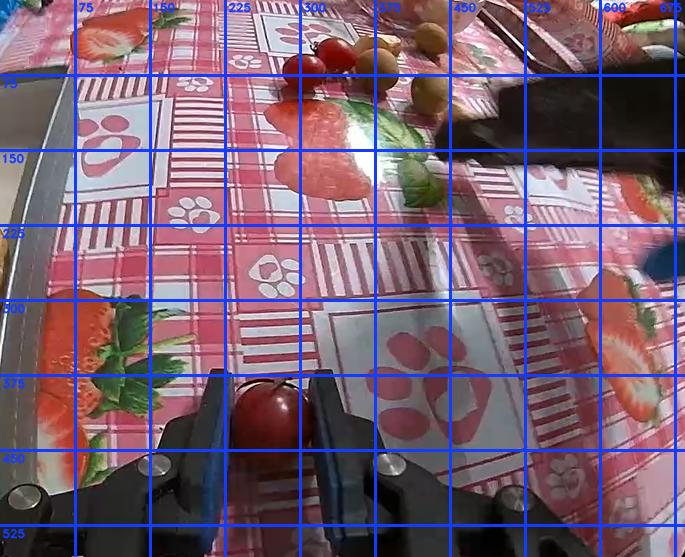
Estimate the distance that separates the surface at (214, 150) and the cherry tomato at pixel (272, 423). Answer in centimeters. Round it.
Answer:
Around 12 cm
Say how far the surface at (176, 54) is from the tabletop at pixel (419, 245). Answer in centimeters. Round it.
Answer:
Around 18 cm
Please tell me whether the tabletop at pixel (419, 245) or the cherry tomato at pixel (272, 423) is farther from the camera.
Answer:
The tabletop
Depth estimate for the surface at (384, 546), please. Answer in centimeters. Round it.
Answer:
Around 7 cm
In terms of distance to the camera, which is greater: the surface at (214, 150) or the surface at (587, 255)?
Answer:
The surface at (587, 255)
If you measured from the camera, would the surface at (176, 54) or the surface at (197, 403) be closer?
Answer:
The surface at (197, 403)
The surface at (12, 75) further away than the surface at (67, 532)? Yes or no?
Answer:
Yes
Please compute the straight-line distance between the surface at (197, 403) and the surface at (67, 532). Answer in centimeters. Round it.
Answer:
Around 7 cm
